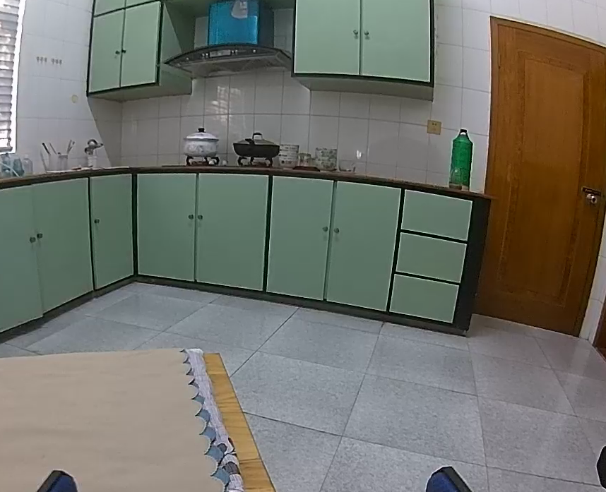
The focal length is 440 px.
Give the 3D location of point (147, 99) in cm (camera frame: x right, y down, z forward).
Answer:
(-113.5, -118.2, 305.9)

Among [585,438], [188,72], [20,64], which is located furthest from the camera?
[188,72]

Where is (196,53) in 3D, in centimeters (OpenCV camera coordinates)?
(-60.3, -122.6, 244.9)

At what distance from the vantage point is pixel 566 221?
2.460 metres

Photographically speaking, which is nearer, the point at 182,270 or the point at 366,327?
the point at 366,327

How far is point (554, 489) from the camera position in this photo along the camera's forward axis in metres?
1.024

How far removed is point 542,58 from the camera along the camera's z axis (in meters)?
2.339

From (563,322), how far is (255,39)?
105.60 inches

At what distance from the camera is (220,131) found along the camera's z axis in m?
2.950

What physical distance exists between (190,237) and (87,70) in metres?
1.521

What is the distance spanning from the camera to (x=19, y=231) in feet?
5.768

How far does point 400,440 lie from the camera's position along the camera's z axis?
4.154 feet

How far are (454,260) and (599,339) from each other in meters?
1.254

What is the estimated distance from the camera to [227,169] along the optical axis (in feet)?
8.097

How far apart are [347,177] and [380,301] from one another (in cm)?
69.1

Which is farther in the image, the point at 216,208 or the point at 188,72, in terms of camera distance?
the point at 188,72

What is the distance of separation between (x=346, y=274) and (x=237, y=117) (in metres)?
1.364

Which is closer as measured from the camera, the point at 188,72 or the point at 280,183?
the point at 280,183

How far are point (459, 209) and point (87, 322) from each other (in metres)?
1.993

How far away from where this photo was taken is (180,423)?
45.7 cm

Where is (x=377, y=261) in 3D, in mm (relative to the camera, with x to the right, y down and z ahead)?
(398, 75, 2307)

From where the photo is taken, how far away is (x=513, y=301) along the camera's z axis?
2617 millimetres

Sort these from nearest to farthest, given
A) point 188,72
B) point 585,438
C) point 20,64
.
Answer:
point 585,438, point 20,64, point 188,72
